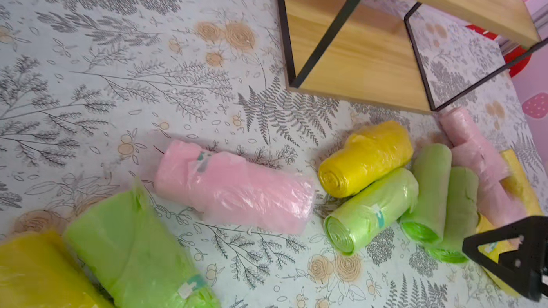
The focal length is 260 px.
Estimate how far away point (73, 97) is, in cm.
25.1
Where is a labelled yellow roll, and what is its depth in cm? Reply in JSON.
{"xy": [515, 184], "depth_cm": 46.2}
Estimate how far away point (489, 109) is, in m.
0.589
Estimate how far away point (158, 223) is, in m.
0.217
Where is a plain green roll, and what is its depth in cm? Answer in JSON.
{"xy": [374, 208], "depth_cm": 30.4}
